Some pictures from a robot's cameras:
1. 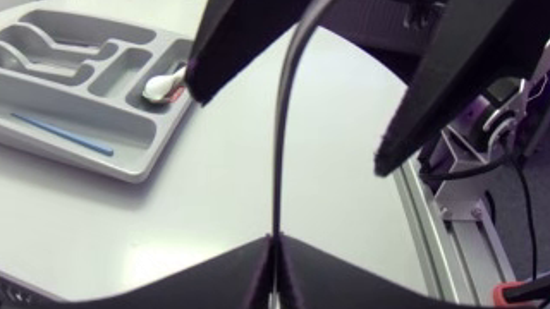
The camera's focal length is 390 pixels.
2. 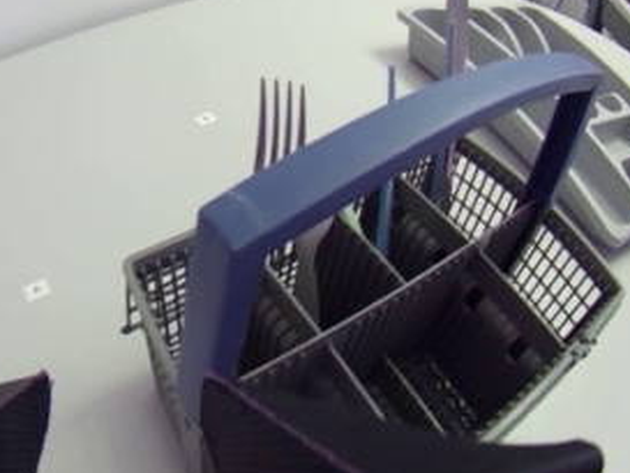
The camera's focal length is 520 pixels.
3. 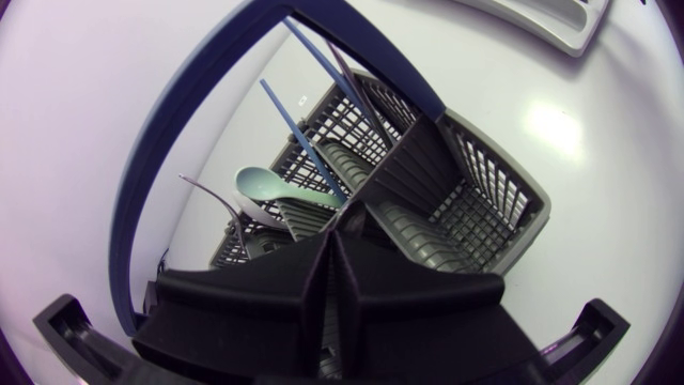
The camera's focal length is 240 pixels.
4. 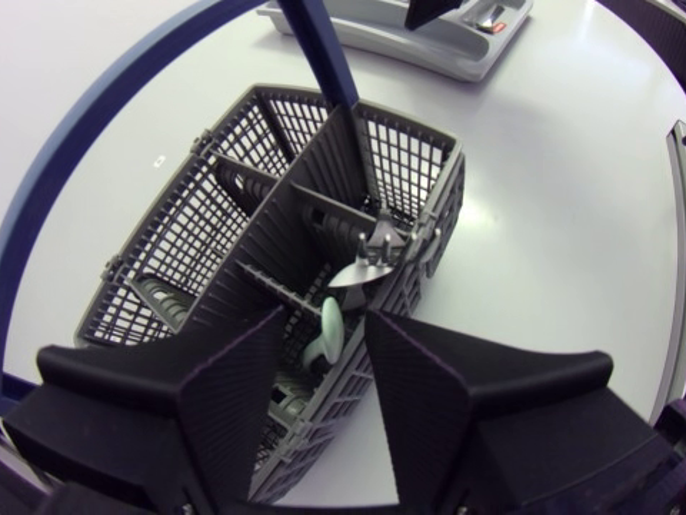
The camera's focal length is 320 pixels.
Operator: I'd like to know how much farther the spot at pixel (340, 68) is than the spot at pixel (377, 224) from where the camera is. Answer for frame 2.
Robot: 282 millimetres.
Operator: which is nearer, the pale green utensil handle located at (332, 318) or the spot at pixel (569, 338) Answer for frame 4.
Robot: The pale green utensil handle located at (332, 318).
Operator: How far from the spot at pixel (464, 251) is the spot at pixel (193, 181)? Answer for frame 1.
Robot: 278 millimetres.
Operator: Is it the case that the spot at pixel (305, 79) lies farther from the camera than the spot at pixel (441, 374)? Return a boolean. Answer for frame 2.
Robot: True
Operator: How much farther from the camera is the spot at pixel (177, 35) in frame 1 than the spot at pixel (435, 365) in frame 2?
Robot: 247 millimetres.
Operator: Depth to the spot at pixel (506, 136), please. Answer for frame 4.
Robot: 279 millimetres.
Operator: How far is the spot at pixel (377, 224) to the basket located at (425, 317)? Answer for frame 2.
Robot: 58 millimetres.
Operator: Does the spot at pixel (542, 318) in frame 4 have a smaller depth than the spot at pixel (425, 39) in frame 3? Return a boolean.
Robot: True
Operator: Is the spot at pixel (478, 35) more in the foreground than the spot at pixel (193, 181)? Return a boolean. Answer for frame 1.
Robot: True
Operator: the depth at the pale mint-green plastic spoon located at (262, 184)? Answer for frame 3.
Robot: 175 millimetres.
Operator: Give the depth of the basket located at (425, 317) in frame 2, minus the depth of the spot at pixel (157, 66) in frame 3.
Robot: -158 millimetres.
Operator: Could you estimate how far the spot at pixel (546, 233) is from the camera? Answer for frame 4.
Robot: 239 millimetres.
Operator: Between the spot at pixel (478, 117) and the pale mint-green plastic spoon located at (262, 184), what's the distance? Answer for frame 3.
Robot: 205 millimetres.
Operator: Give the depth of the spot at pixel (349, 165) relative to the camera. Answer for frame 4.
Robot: 208 millimetres.
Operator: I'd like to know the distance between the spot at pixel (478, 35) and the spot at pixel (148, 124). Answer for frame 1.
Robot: 380 millimetres.
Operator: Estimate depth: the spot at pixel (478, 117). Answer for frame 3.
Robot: 200 millimetres.
